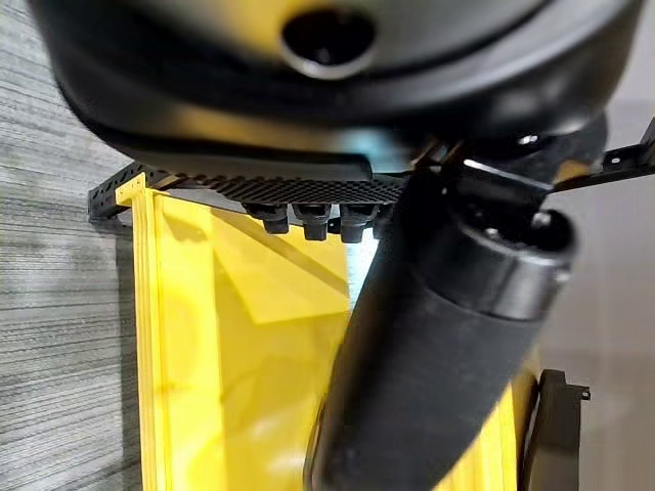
Relative to the point at 296,101, how far back does the point at 333,391 sit?
Answer:
Estimated 27 mm.
If I'm looking through this camera, how far away is the point at 478,260?
Answer:
Around 49 mm.
how much further back is the point at 44,429 compared to the point at 449,90
Answer:
Estimated 394 mm.
Tell me: the point at 381,354 or the point at 32,400, which is nearer the camera?
Answer:
The closer one is the point at 381,354.
For the log: distance between the point at 449,90 and the point at 296,101?
Answer:
The distance is about 23 mm.
What distance separates the point at 381,354 from the point at 44,429?
Answer:
~626 mm
Estimate the true distance between the point at 333,391 and the point at 32,400.
Answer:
Looks like 594 mm.
